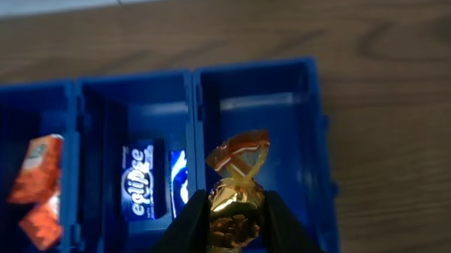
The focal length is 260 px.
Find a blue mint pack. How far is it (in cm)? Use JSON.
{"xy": [138, 210], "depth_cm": 24.8}
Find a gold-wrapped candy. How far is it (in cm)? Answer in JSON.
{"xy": [236, 160], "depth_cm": 8.2}
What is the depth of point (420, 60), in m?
0.293
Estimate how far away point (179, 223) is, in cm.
6.7
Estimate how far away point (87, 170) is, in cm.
21.4
